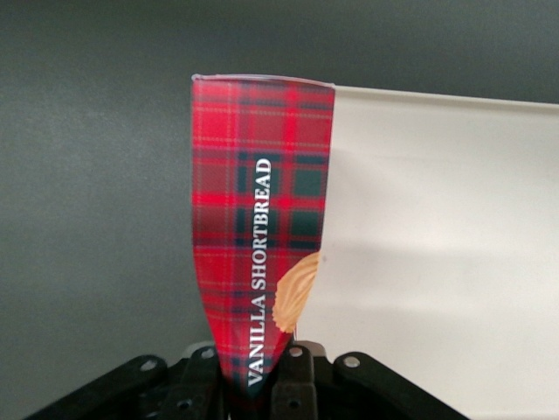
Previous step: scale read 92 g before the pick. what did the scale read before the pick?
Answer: The scale read 92 g.
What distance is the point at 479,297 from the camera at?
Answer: 11.1 inches
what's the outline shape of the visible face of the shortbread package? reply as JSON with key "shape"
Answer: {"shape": "rectangle tapering toward the bottom"}
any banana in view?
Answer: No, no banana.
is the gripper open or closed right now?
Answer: It's closed on the tartan package.
